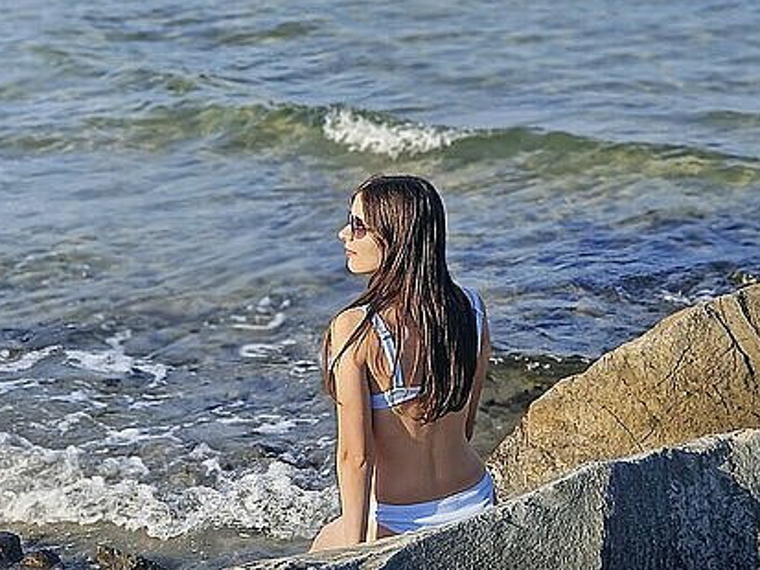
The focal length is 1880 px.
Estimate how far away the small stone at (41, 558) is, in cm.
699.6
